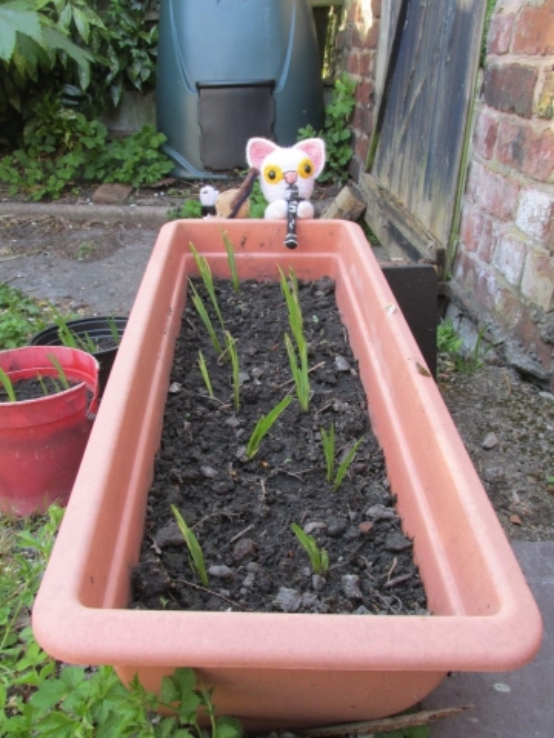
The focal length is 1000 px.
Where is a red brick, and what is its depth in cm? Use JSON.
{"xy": [511, 88], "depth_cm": 244.0}
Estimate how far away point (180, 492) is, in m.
1.62
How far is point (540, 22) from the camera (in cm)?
227.4
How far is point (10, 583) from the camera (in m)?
1.87
